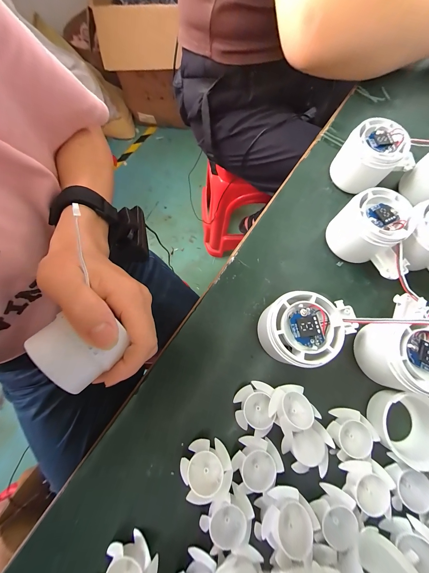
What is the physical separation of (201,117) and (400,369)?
1.995ft

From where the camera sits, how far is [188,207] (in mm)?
1111

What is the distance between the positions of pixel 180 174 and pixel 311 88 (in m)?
0.795

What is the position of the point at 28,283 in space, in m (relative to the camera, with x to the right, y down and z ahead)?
(-0.178, -0.003, 0.200)

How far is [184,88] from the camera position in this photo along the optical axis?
0.507 meters

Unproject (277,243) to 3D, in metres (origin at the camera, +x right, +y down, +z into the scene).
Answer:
(0.072, -0.049, 0.238)

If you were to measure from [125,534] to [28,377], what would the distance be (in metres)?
0.328

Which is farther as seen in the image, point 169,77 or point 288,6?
point 169,77

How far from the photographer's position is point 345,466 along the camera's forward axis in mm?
177

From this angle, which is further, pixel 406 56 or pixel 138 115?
pixel 138 115

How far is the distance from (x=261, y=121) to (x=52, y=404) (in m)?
0.715

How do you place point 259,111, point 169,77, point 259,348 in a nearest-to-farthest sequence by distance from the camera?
point 259,348 < point 259,111 < point 169,77

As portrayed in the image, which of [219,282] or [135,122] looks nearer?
[219,282]

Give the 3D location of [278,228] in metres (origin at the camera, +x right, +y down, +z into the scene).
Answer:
(0.074, -0.068, 0.243)

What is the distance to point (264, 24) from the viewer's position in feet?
1.215

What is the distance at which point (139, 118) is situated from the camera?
1157 mm

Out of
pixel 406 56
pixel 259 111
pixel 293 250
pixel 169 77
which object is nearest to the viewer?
pixel 293 250

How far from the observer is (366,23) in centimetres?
23.9

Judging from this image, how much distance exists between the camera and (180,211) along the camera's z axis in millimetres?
1107

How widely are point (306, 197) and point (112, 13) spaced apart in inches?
47.81

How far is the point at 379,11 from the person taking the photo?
0.782 feet

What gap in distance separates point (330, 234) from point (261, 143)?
0.380 meters

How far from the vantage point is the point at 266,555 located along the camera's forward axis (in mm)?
156
